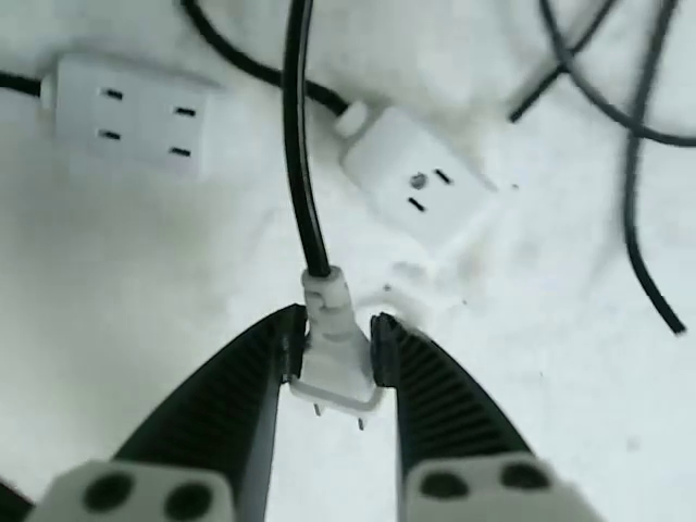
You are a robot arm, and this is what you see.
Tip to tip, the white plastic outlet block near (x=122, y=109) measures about 44 mm.
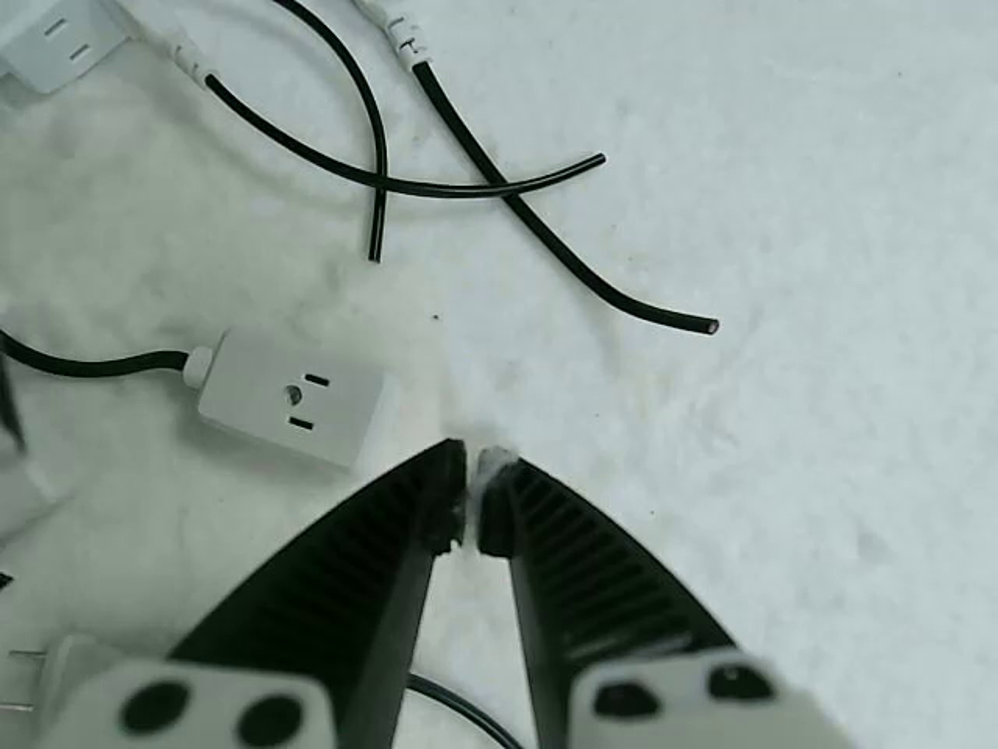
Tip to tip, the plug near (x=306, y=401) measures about 53 mm.
